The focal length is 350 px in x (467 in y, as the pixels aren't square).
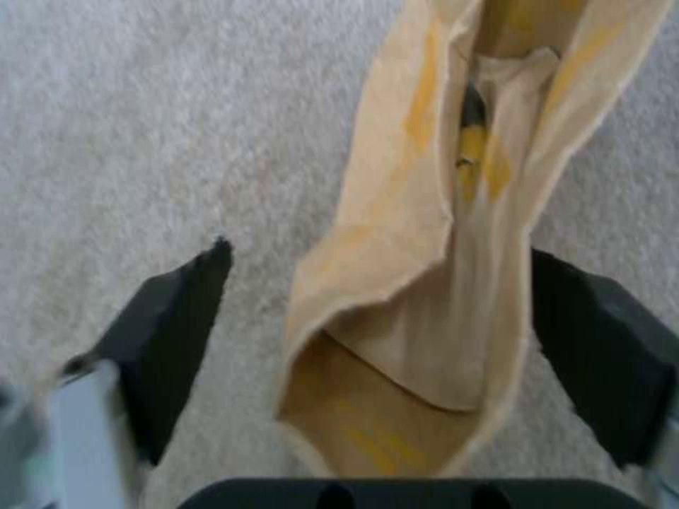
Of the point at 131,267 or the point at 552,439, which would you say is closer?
the point at 552,439

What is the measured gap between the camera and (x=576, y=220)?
146mm

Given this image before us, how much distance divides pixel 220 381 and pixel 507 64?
0.606ft

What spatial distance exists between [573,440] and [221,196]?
0.19 metres

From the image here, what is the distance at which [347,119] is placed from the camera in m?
0.20

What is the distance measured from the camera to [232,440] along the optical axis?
0.548ft

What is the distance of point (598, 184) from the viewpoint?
14.8cm

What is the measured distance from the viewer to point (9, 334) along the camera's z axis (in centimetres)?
21.6

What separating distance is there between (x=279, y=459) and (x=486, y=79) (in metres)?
0.17

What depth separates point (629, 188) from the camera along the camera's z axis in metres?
0.14

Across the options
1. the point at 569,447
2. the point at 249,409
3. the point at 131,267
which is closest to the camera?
the point at 569,447

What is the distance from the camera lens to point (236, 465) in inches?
6.44

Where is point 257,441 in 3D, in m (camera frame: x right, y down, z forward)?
(-0.040, 0.067, 0.163)

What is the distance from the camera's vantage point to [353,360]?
0.477 feet

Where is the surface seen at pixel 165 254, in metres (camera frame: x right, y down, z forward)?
(-0.104, 0.001, 0.203)

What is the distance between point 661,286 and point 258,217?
0.18 meters

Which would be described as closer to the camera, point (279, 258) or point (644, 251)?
point (644, 251)
